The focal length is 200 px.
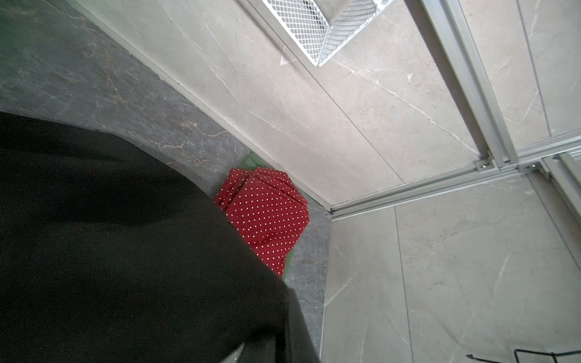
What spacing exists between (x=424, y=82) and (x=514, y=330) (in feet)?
1.324

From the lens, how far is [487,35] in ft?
0.936

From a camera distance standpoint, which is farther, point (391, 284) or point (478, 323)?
point (391, 284)

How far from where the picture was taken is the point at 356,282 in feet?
1.838

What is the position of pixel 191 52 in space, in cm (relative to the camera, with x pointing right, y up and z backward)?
(-17.8, 24.3, -41.0)

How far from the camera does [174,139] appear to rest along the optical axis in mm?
406

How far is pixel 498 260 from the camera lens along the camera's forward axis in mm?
376

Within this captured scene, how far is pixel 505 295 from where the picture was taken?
0.350 m

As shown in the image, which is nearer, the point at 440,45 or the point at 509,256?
the point at 440,45

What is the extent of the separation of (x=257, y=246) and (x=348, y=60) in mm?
354

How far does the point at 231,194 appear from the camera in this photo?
0.399 metres

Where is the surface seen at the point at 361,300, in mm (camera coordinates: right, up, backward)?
(212, -288, -527)

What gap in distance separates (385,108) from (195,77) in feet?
1.339

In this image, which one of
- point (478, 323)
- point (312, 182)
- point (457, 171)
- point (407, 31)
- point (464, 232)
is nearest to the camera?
point (407, 31)

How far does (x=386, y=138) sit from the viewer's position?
1.493ft

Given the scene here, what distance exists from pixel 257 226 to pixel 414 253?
0.383 metres

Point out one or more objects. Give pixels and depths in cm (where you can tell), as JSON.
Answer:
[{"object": "dark green skirt", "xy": [251, 161], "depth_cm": 50.4}, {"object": "black skirt", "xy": [110, 251]}]

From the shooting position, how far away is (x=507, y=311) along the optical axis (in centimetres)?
34.0
